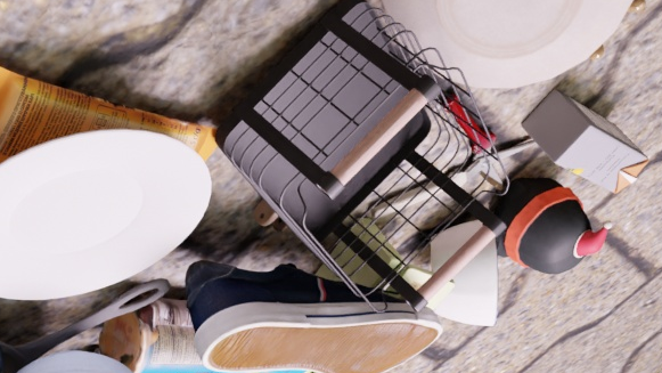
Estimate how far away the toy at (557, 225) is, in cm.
111.7
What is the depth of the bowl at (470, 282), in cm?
111.8
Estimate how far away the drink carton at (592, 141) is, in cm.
106.0
